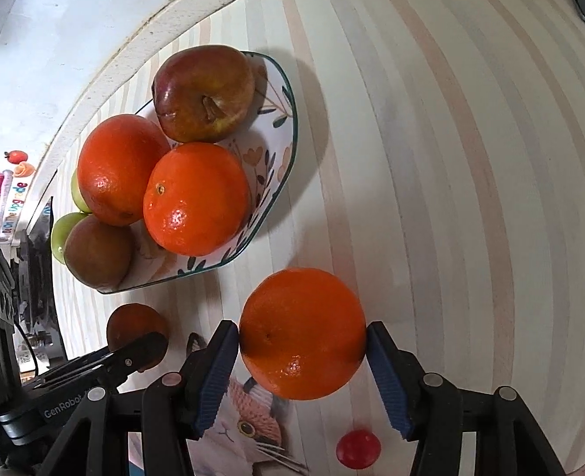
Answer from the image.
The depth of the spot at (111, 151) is 14 centimetres.
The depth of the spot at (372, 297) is 14 centimetres.
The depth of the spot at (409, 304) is 13 centimetres.
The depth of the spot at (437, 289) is 12 centimetres.
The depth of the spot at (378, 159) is 14 centimetres.
